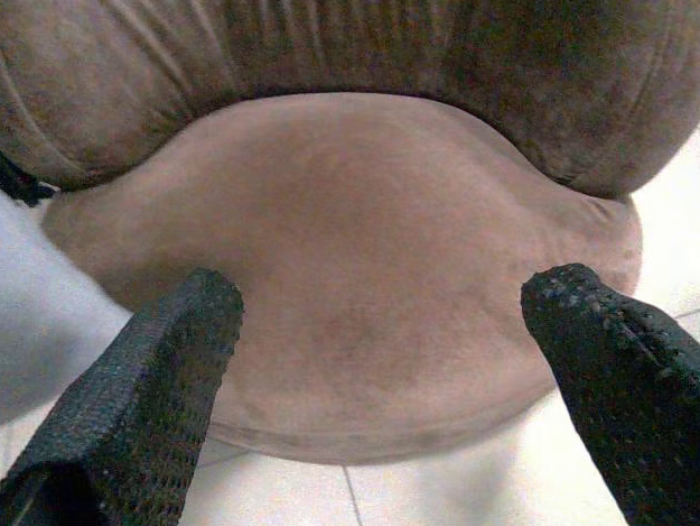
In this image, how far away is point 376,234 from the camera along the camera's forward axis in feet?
1.67

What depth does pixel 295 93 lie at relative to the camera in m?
0.72

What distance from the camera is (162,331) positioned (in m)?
0.07

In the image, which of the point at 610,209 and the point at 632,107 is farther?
the point at 610,209

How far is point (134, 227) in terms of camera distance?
546 mm

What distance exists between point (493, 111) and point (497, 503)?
1.958ft

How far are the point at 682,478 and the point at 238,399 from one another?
0.42m

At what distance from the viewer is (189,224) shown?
0.53 meters

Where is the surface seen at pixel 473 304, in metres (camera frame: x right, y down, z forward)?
(0.129, 0.043, 0.470)

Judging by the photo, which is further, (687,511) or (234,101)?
(234,101)

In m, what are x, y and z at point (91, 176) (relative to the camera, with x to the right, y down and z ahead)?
(-0.347, -0.116, 0.601)

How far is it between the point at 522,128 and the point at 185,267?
46.6 centimetres

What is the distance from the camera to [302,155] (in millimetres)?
596

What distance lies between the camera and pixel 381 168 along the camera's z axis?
1.888ft

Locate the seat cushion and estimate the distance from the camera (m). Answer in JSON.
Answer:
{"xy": [348, 240], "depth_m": 0.505}

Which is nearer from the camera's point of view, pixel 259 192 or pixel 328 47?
pixel 259 192

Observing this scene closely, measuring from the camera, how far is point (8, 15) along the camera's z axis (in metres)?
0.48

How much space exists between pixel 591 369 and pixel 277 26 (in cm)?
68.2
